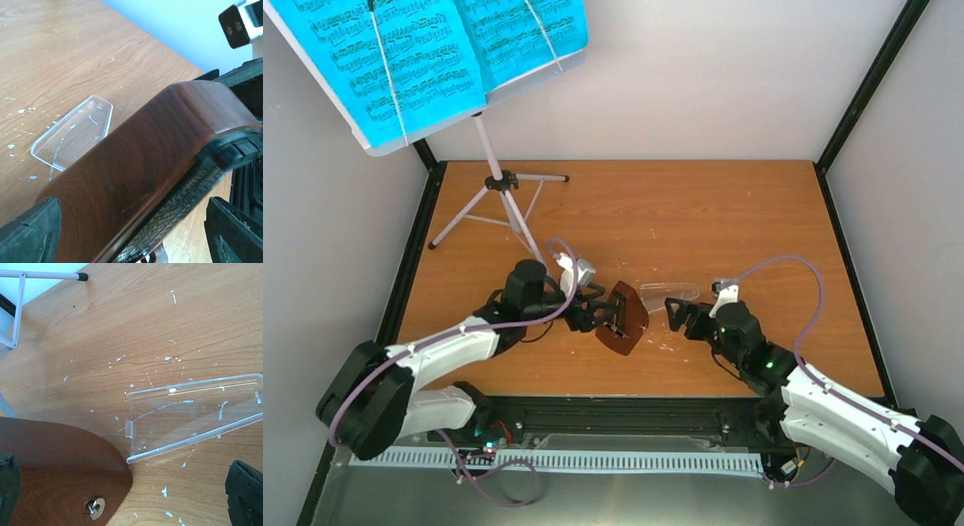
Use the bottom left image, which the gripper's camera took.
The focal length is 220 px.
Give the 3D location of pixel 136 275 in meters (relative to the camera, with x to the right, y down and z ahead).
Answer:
(0.010, -0.223, 0.400)

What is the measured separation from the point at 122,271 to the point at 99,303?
0.09 m

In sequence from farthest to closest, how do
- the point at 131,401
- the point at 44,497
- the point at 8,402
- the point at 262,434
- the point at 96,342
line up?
the point at 8,402 → the point at 96,342 → the point at 131,401 → the point at 262,434 → the point at 44,497

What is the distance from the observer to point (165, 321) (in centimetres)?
29.9

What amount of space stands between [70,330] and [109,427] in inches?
10.88

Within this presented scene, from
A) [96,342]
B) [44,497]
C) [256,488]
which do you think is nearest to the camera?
[256,488]

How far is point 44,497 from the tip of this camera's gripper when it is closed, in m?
0.09

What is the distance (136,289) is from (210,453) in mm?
310

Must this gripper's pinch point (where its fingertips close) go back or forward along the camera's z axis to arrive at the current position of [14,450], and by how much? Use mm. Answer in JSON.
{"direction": "forward", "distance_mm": 46}

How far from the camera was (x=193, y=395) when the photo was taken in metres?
0.22

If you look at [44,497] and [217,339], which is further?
[217,339]

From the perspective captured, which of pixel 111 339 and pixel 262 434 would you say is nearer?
pixel 262 434

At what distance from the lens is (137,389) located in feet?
0.89

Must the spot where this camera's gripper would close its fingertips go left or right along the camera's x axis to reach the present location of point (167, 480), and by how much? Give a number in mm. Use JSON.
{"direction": "right", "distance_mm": 36}

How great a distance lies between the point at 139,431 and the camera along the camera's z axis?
0.24 m

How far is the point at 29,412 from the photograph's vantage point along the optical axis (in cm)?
38.8

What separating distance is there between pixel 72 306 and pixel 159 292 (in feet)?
0.82

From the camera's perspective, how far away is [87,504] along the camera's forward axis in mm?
179

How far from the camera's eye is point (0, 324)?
763 millimetres

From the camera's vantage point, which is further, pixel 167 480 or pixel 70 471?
pixel 167 480

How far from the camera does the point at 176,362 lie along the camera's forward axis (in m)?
0.26

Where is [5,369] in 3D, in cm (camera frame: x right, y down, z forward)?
(-33.7, -6.7, 55.6)

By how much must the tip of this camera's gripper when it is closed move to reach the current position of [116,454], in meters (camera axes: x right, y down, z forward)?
(-0.013, 0.029, 0.124)

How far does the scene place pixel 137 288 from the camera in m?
0.38

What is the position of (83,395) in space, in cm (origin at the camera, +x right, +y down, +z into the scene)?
(-7.3, 0.1, 32.4)

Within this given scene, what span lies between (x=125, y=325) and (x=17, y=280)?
56.8 cm

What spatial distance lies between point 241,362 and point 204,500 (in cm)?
13.1
